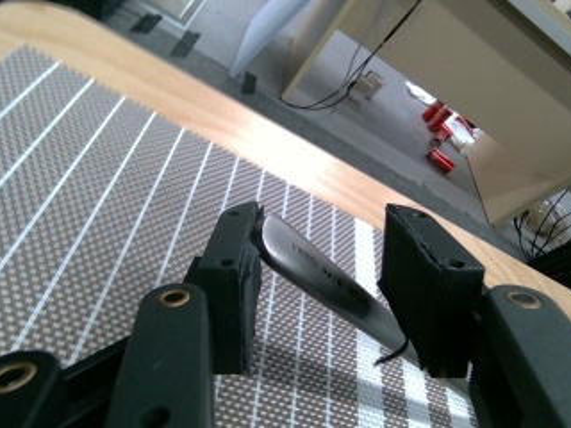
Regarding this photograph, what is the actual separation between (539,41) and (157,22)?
4.125 feet

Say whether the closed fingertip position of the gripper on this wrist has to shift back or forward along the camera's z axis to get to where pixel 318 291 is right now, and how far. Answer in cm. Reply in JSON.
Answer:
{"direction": "back", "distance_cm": 2.0}

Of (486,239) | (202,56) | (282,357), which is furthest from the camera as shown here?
(486,239)

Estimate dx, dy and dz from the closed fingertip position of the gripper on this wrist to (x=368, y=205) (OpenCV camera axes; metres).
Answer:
(0.032, -0.012, 0.086)

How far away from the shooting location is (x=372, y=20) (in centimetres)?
120.8

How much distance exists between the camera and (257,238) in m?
0.090

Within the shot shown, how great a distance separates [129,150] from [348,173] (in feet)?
0.370

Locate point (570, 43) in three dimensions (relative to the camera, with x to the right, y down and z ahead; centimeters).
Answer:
(88.0, -52.7, 118.0)

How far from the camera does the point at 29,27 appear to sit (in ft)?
0.485

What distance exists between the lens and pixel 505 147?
5.021 feet

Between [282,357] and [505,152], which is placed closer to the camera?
[282,357]

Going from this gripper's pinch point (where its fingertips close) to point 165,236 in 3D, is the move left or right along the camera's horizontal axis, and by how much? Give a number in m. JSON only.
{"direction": "left", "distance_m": 0.050}

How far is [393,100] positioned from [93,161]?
2.105 m

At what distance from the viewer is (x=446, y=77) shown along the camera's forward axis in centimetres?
133.5

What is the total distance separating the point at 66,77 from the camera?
14.3cm

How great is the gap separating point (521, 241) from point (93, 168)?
7.048ft

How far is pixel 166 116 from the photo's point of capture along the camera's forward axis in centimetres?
15.9

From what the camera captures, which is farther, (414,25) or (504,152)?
(504,152)

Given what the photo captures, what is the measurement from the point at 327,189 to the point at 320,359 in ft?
0.275

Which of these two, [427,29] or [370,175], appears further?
[370,175]

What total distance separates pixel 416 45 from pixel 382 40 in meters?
0.118

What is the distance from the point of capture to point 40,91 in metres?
0.133

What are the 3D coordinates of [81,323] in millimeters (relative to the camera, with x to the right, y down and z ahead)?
(-53, 29, 101)

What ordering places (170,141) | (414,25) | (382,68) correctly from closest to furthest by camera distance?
(170,141), (414,25), (382,68)

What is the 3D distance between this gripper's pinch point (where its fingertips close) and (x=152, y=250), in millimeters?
53

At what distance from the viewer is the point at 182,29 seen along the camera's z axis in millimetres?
1390

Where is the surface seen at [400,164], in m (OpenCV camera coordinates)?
(0.502, -0.214, 1.686)
